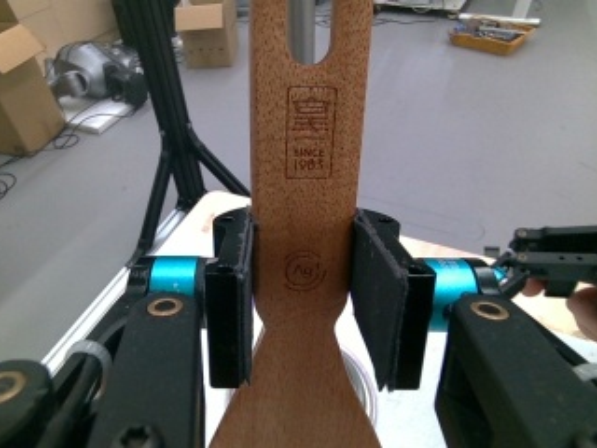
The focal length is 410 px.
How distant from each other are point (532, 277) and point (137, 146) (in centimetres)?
186.4

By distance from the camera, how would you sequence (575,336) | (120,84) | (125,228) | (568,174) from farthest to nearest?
(120,84), (568,174), (125,228), (575,336)

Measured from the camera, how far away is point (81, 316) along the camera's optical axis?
1.193m

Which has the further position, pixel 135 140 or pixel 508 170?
pixel 135 140

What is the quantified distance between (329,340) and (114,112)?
2.235 metres

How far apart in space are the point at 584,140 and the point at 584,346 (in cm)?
169.0

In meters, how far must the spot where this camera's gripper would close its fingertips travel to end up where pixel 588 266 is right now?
0.259

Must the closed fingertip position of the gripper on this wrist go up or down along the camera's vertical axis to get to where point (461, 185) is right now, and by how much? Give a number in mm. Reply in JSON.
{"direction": "up", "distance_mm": 154}

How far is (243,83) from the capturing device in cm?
228.4

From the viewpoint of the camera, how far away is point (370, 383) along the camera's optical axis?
0.413 metres

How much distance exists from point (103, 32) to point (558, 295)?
3145 millimetres

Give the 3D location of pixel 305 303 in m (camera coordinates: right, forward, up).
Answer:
(0.001, 0.097, -0.019)

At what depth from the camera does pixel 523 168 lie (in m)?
1.674

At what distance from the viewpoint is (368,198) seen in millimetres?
1572

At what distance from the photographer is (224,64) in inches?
96.05

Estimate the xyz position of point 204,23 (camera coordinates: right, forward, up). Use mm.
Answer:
(-526, 2206, 1116)

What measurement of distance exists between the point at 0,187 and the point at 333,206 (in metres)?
2.051

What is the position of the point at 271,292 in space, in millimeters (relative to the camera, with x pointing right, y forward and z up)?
(-7, 96, -16)

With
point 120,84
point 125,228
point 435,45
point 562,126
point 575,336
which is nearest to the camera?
point 575,336

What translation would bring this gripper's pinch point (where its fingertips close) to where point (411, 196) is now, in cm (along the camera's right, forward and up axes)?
(42.2, 145.6, 10.9)

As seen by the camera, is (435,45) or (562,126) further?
(435,45)

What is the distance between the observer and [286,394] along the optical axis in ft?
0.323

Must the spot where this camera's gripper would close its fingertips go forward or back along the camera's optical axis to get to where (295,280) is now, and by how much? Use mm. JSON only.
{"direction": "back", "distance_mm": 18}

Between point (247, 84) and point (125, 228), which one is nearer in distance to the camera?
point (125, 228)

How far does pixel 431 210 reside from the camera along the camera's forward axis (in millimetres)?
1518

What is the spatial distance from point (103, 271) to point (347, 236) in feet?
4.632

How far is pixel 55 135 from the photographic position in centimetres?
193.6
